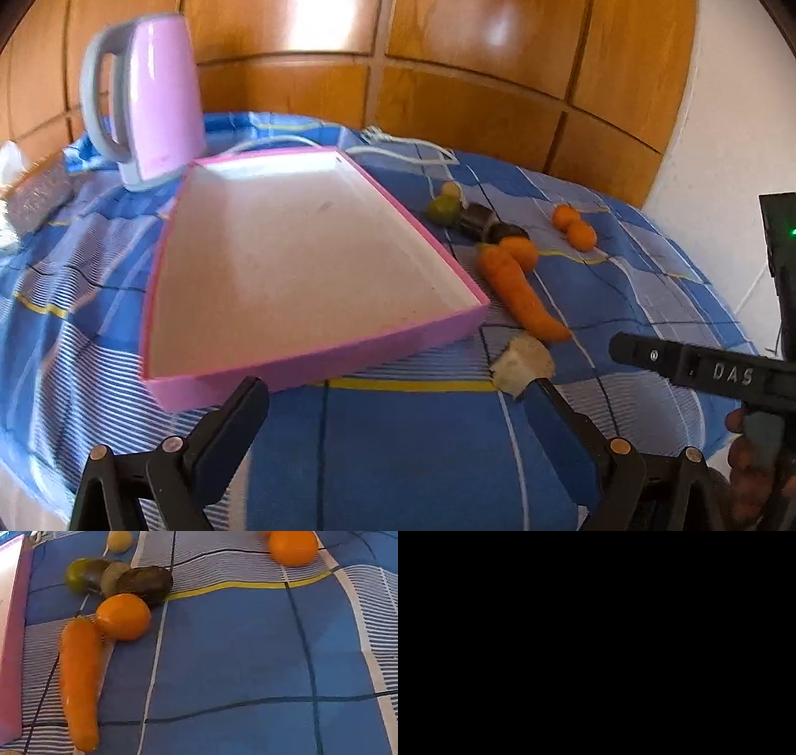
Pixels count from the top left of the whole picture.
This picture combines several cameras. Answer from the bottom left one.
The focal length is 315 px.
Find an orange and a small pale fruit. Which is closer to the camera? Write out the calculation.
Orange: at (123, 616), depth ≈ 20.1 cm
Small pale fruit: at (119, 539), depth ≈ 29.1 cm
Compare the depths: 20.1 < 29.1
Closer: orange
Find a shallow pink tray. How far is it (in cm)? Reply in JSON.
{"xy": [14, 631], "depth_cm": 22.6}
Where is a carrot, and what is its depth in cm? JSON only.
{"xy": [80, 678], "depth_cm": 17.9}
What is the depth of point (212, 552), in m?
0.263
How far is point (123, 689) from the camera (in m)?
0.191
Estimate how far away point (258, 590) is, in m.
0.221
